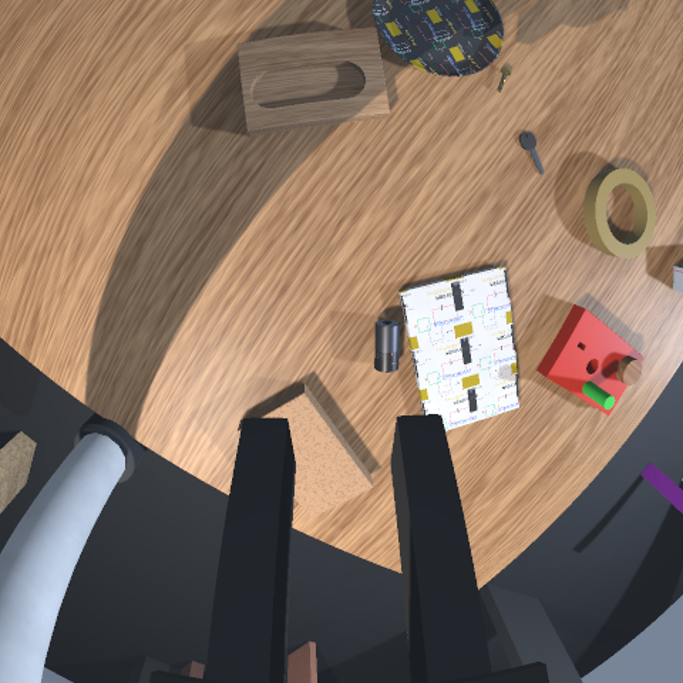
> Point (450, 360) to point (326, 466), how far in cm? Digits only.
18.4
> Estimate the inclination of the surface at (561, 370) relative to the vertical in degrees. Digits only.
89
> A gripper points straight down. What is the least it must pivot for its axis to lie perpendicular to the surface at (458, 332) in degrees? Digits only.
0
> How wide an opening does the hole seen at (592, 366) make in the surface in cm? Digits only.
2.1
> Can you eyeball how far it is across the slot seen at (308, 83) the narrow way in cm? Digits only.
4.0
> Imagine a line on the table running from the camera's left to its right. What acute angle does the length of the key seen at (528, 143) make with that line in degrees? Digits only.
63
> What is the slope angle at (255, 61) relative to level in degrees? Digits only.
0
